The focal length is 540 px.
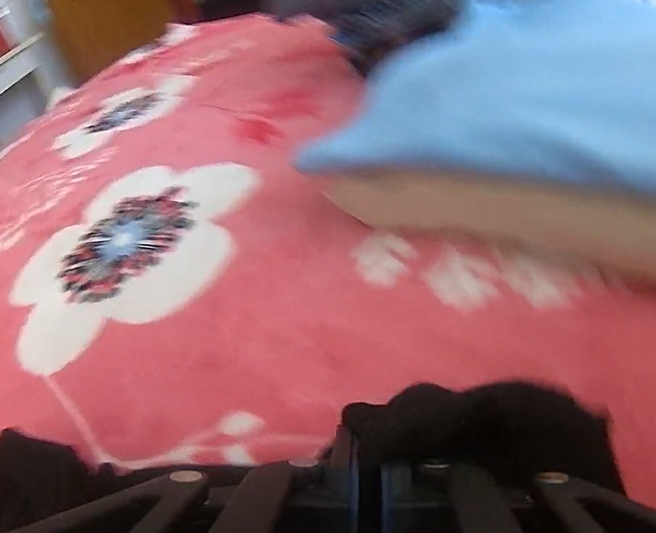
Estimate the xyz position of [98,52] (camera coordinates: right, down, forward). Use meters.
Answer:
(-0.975, -0.916, 2.020)

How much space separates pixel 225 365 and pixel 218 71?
0.550 m

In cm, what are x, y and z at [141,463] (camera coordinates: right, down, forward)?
(-8.9, 9.1, 23.1)

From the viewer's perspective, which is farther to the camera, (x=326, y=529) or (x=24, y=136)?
(x=24, y=136)

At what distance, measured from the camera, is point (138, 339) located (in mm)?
304

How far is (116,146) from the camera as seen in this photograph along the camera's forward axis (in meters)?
0.614

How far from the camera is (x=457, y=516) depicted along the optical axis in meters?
0.076

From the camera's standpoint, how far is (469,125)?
0.741 feet

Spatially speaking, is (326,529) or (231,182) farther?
(231,182)

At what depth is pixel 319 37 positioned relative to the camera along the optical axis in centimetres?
66.2

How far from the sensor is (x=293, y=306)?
273mm

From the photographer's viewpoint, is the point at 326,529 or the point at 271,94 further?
the point at 271,94

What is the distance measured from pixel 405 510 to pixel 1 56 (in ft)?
7.506

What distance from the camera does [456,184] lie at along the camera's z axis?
0.232 m

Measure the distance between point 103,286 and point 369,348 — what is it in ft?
0.746

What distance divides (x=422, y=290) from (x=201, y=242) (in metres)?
0.175

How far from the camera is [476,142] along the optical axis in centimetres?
21.7

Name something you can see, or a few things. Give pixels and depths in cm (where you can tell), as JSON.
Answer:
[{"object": "black garment", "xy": [476, 417]}, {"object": "pink floral blanket", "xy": [230, 338], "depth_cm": 27.3}]
